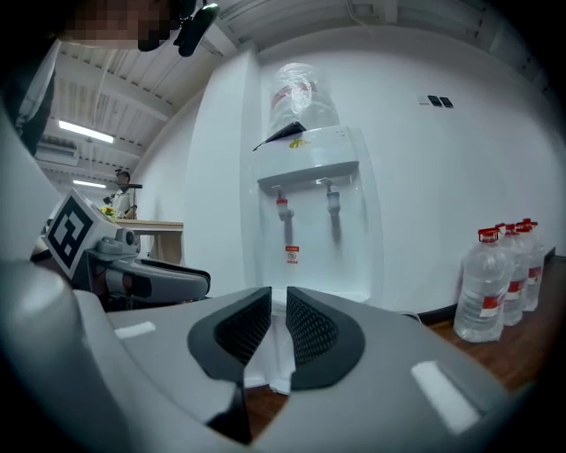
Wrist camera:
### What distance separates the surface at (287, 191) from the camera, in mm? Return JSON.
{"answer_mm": 320}

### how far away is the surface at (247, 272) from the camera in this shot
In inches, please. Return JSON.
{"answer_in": 22}

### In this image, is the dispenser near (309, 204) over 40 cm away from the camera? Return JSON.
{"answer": false}

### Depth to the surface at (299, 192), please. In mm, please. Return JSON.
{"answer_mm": 312}

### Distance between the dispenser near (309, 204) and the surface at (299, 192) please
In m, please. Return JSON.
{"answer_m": 0.04}

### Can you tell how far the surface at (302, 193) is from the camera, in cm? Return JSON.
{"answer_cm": 31}

